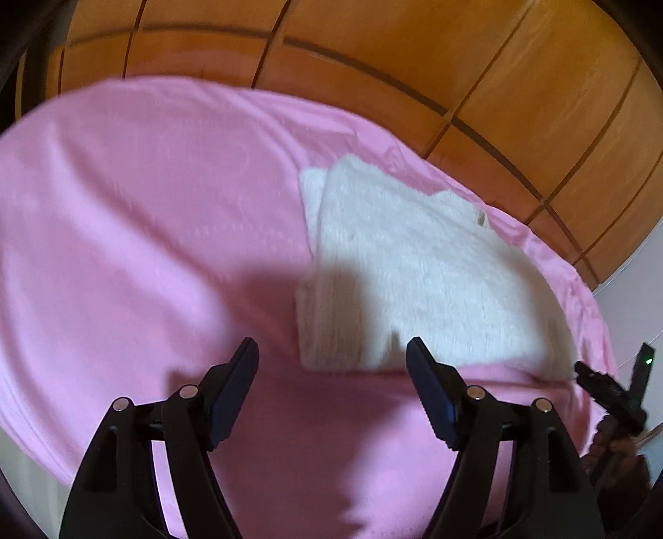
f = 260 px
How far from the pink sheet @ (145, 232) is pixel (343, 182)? 180 millimetres
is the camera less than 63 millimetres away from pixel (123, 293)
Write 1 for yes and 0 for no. 0
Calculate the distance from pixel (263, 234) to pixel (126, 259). 103 millimetres
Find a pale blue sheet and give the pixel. There isn't a pale blue sheet in this view.
